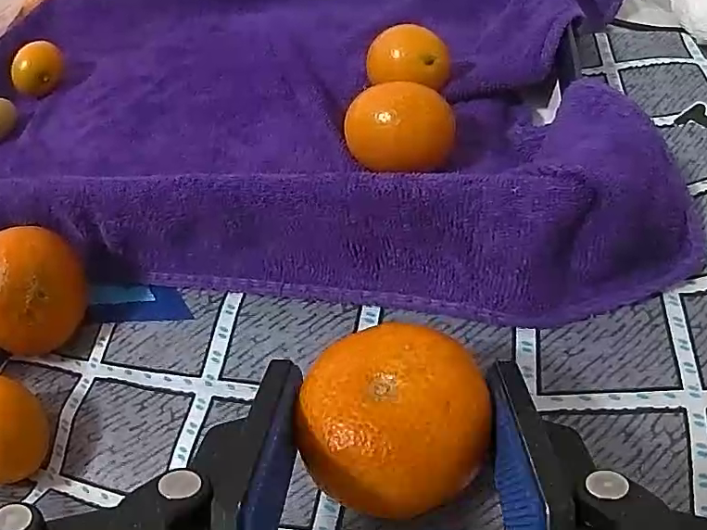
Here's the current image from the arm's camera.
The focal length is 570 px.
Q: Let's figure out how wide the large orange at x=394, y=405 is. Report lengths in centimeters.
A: 3.7 cm
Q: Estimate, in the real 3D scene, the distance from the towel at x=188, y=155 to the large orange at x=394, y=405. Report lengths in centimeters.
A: 15.7 cm
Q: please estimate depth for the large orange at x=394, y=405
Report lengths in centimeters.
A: 9.7 cm
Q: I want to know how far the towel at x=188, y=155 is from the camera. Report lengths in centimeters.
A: 21.6 cm
